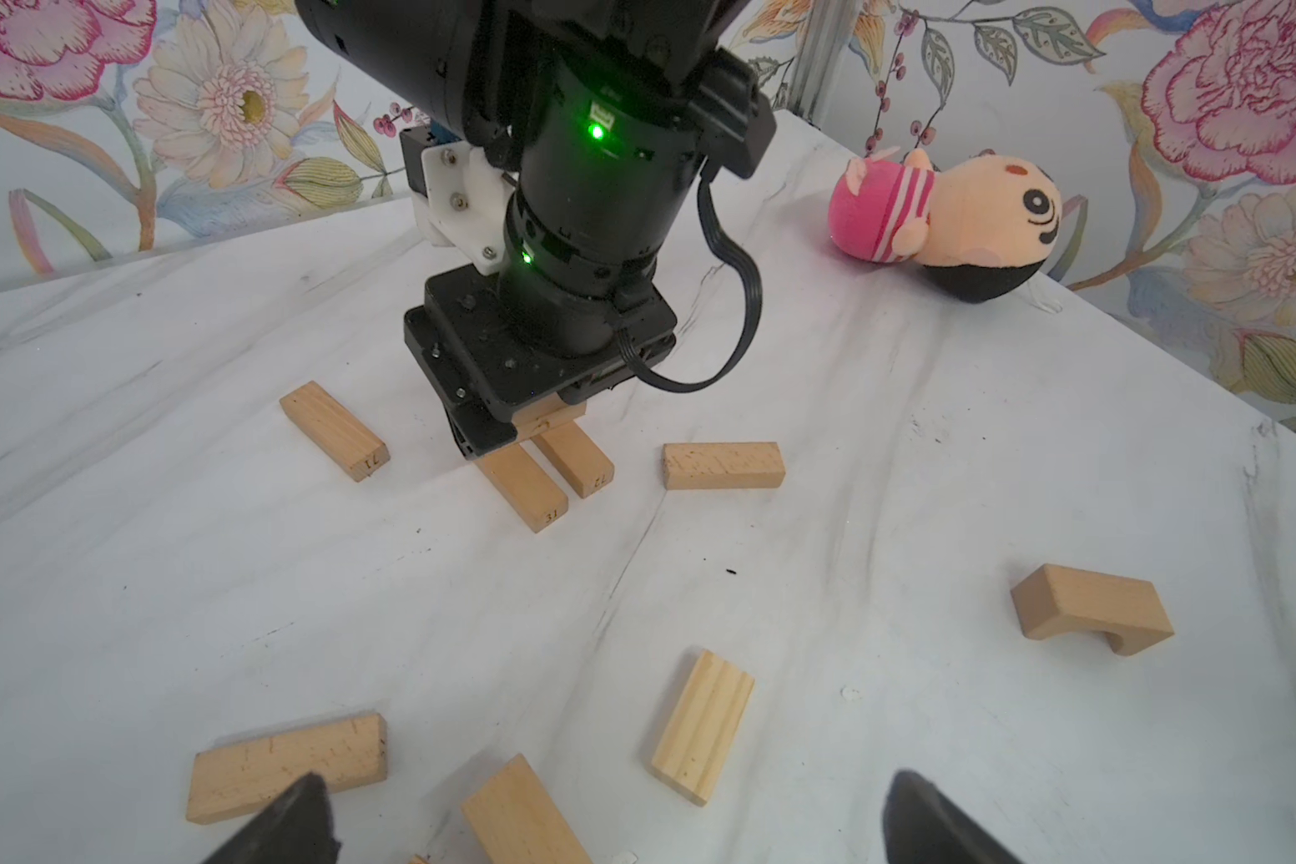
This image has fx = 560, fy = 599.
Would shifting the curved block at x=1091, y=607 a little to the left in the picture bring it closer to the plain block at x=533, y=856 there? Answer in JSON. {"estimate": "yes"}
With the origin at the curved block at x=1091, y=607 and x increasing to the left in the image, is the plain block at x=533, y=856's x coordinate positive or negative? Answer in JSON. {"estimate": "positive"}
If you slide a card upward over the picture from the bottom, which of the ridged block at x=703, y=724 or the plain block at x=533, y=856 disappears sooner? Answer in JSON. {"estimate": "the plain block"}
